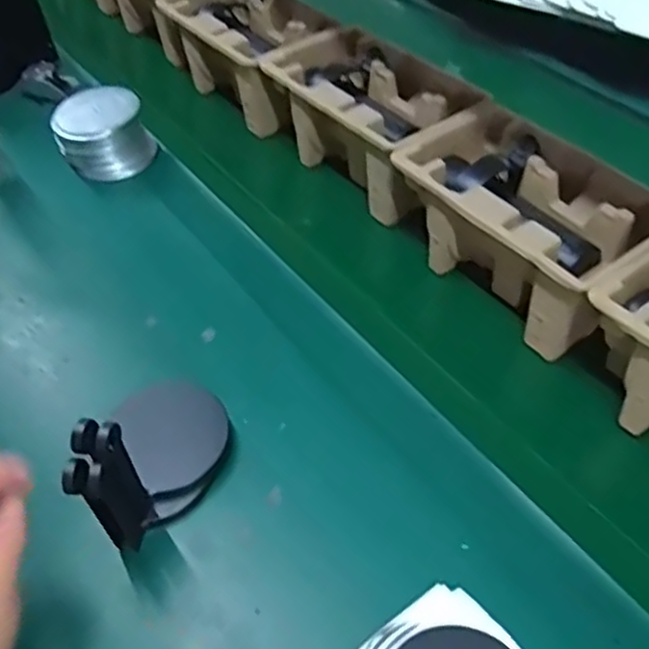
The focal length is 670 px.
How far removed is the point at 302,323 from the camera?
1.980 feet

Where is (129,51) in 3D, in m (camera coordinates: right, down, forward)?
(-0.316, -0.442, 1.080)

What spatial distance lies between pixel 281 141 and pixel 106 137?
20.8 centimetres

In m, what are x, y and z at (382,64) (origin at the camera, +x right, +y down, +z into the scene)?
(0.064, -0.286, 0.733)

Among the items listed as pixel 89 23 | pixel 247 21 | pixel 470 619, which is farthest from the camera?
pixel 89 23

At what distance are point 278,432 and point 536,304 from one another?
24.0 cm

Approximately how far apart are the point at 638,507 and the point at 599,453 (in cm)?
5.5

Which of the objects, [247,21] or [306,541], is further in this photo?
[247,21]

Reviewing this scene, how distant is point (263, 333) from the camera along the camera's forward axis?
23.75 inches

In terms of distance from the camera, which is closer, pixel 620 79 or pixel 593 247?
pixel 593 247

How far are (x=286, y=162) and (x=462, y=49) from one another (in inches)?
20.14

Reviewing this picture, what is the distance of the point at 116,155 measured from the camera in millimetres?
764

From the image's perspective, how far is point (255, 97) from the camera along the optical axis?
0.794m

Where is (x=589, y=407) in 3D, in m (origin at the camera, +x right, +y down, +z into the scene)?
(0.239, 0.075, 0.600)

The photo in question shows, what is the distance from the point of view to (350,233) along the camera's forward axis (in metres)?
0.729

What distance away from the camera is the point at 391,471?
53.8cm

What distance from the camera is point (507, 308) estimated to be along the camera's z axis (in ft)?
2.118

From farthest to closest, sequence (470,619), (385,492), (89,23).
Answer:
1. (89,23)
2. (385,492)
3. (470,619)

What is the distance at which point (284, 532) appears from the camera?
1.580 ft

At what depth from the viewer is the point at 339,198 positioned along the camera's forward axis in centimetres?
74.2

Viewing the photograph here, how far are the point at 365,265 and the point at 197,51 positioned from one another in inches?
15.05

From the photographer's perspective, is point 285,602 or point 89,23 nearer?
point 285,602

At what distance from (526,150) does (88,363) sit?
0.446 m
